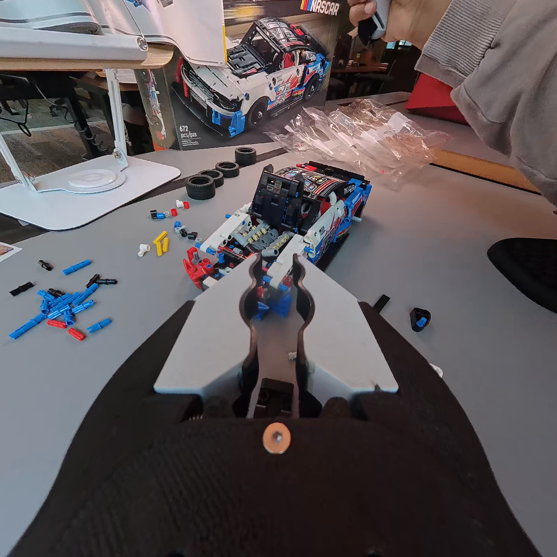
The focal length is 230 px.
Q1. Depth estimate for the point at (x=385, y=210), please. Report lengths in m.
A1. About 0.378 meters

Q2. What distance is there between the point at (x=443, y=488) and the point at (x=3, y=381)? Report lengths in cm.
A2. About 24.8 centimeters

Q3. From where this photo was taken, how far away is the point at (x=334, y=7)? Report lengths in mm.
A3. About 479 millimeters

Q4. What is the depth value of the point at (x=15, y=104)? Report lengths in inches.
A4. About 111.4 inches

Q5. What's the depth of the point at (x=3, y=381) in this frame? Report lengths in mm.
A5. About 159 millimeters

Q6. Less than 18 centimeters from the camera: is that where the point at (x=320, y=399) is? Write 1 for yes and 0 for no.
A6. 1

